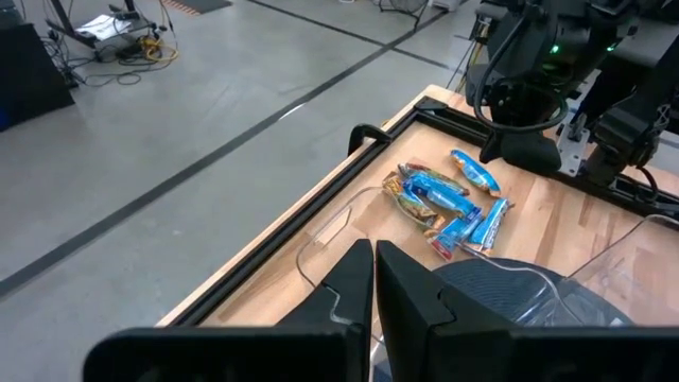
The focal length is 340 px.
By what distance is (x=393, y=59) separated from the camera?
2.92 m

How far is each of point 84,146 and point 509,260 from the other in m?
2.23

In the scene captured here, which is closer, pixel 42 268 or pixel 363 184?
pixel 363 184

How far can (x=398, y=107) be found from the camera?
2393 mm

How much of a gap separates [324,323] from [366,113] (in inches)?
91.80

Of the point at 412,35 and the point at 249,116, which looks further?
the point at 412,35

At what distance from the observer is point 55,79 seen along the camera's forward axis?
2115 mm

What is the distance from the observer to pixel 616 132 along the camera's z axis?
550mm

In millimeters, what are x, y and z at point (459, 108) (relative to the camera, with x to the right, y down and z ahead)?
(275, -201, 805)

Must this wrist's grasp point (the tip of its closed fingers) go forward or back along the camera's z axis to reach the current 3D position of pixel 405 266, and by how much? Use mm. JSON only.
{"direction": "back", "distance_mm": 26}

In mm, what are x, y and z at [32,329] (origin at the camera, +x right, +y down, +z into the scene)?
(-1096, 477, 1202)

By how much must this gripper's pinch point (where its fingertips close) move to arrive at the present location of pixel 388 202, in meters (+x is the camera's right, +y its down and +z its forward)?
(0.068, -0.006, 0.474)

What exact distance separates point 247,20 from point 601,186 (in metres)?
3.48

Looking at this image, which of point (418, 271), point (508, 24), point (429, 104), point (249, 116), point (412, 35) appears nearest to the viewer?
point (418, 271)

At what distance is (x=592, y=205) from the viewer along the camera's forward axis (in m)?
0.61

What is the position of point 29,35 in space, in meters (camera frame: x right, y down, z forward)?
(-1.779, -0.901, 1.934)

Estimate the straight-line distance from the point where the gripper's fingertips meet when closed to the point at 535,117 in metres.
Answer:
0.36

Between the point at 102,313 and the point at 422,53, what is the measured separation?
2929 mm

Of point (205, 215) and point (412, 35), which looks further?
point (412, 35)

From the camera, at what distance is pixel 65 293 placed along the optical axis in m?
1.30

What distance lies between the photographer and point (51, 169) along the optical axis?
1773 millimetres

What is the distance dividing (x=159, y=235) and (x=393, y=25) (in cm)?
301.8

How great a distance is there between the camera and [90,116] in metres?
2.12

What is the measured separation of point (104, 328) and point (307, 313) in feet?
4.95

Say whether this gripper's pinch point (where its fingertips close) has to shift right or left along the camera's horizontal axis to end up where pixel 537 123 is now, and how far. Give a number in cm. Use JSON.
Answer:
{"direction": "right", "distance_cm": 20.7}

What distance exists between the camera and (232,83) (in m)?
2.49

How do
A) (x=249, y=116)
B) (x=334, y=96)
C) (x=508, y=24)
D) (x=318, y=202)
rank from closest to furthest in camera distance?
(x=508, y=24) < (x=318, y=202) < (x=249, y=116) < (x=334, y=96)
